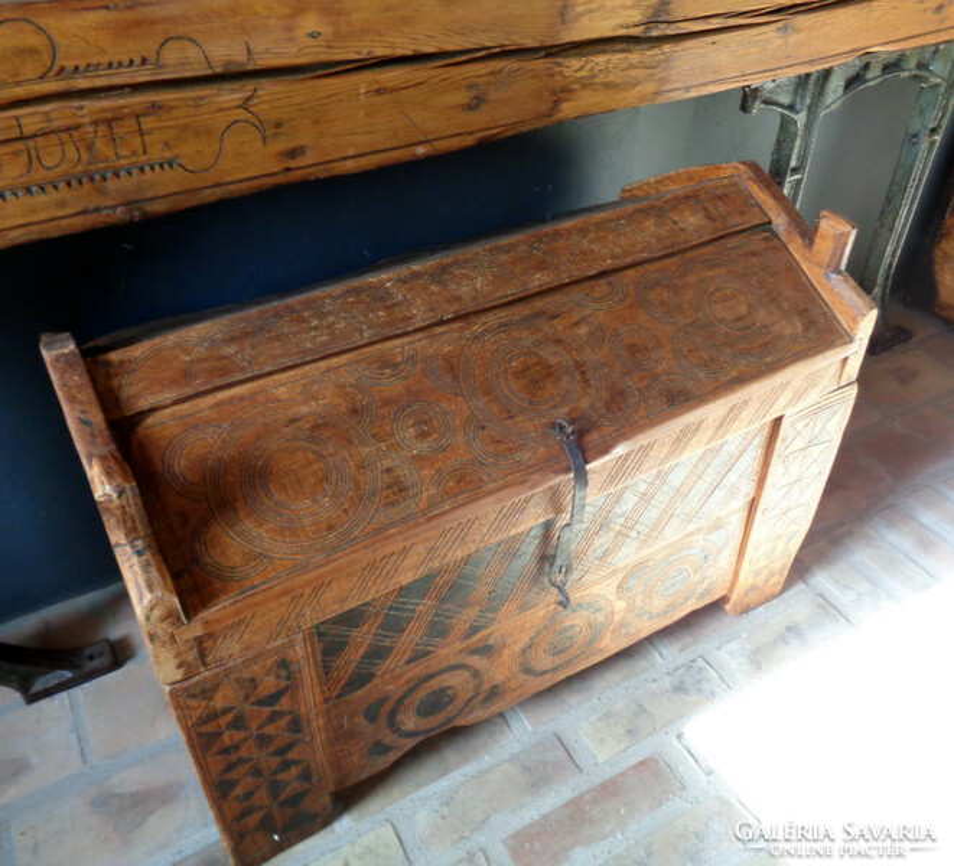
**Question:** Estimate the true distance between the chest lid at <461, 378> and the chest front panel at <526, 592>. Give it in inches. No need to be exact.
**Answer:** 13in or so.

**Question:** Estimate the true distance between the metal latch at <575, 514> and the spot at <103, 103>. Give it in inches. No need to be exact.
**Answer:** 31in or so.

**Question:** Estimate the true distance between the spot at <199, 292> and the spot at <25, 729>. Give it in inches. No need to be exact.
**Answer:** 30in or so.

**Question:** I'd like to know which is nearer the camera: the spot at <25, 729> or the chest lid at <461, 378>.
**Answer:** It's the chest lid at <461, 378>.

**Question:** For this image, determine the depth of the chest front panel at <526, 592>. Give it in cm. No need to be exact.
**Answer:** Estimated at 162cm.

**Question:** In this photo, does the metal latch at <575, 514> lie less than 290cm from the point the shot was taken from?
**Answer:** yes

